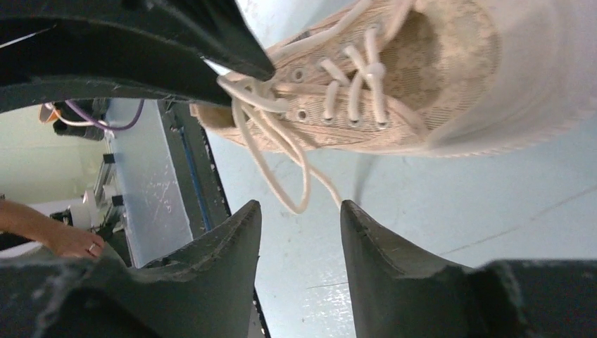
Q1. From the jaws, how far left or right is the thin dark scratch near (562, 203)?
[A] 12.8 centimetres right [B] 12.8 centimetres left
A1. A

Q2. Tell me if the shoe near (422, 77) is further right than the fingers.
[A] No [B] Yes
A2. B

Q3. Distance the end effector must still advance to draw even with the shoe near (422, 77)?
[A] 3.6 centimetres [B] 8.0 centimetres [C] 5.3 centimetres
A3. C

